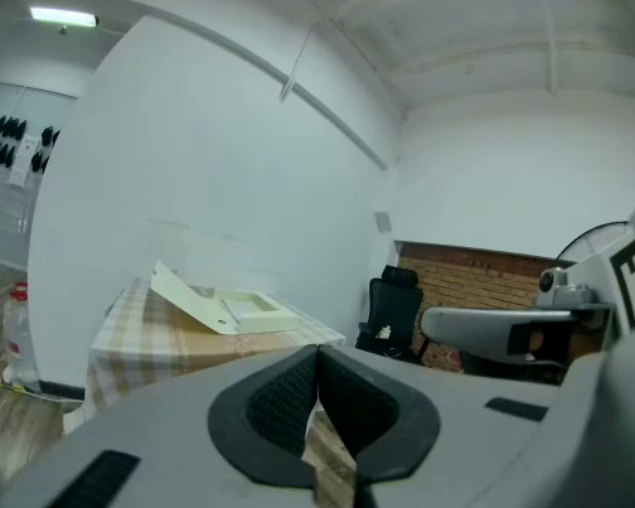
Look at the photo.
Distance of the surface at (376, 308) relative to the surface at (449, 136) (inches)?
72.2
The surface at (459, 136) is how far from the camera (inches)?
56.3
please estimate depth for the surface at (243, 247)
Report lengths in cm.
101.5
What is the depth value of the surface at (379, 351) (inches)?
53.6
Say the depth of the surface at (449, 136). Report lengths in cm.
150.7
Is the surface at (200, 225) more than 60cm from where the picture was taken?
Yes.
